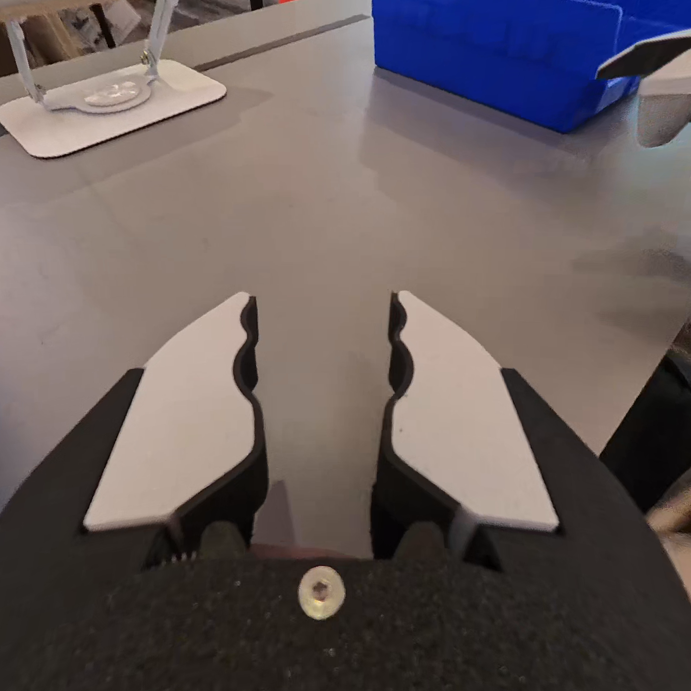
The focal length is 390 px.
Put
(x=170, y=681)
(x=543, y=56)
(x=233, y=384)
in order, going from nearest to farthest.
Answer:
(x=170, y=681) → (x=233, y=384) → (x=543, y=56)

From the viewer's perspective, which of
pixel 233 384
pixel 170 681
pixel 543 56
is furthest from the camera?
pixel 543 56

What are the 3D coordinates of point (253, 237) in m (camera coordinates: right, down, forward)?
(-0.072, -0.084, 0.288)

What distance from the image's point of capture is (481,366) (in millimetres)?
95

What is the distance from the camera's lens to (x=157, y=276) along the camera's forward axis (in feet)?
0.864

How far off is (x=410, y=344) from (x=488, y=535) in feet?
0.160

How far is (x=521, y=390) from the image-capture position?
0.290ft

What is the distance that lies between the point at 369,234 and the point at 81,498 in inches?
10.31

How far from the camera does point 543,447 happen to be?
0.076 metres

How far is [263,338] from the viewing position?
9.23 inches

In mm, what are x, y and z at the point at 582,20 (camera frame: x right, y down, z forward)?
(192, -267, 310)

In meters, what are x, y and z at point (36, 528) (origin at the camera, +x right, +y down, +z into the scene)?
(-0.048, 0.028, 0.059)

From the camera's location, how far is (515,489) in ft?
0.225

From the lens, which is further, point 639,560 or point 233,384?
point 233,384

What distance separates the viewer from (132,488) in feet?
0.214

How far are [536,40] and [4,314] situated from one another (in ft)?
1.582

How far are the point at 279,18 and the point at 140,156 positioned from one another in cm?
45.7

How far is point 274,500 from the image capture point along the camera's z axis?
18.2 centimetres

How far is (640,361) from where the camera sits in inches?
9.07

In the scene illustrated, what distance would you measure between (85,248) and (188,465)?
0.935ft

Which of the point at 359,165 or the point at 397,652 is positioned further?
the point at 359,165

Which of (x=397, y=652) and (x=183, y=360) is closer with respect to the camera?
(x=397, y=652)

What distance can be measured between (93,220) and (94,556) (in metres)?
0.324
